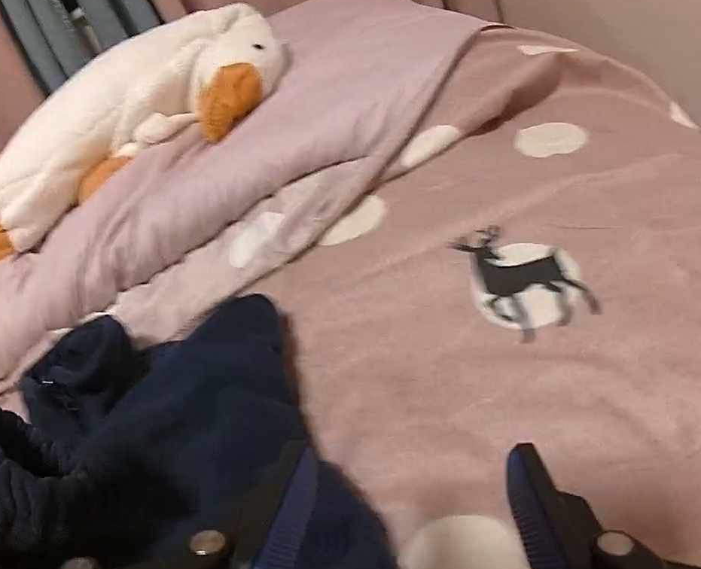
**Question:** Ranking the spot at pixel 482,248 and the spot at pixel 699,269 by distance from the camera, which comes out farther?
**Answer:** The spot at pixel 482,248, it's more distant.

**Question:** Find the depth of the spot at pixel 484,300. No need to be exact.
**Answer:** That's 28 cm.

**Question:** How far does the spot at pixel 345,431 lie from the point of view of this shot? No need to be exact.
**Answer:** The camera is 25 cm from the spot at pixel 345,431.

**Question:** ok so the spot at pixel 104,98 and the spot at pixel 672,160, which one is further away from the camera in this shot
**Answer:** The spot at pixel 104,98 sits farther back.

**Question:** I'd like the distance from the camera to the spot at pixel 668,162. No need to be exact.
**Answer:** I'd estimate 30 cm.

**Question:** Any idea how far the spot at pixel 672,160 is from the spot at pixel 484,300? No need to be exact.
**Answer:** 21 cm or so.

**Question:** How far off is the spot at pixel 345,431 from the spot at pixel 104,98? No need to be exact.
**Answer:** Roughly 59 cm in a straight line.

